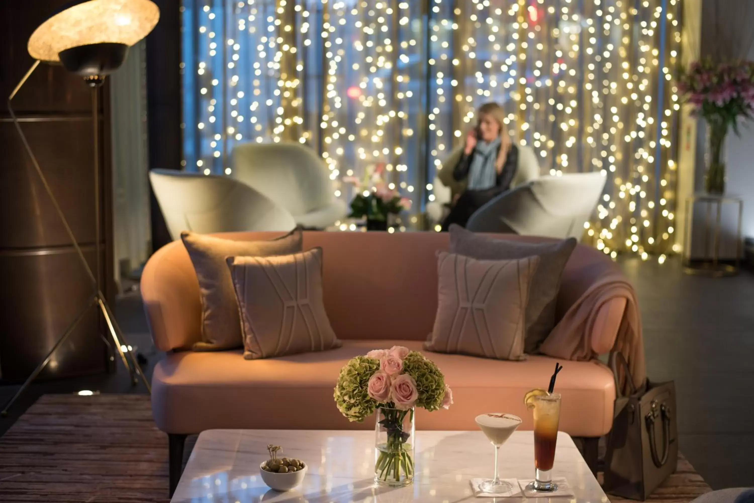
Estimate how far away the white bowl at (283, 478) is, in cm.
208.8
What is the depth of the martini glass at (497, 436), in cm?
215.0
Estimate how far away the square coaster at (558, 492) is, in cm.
211.9
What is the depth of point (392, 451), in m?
2.146
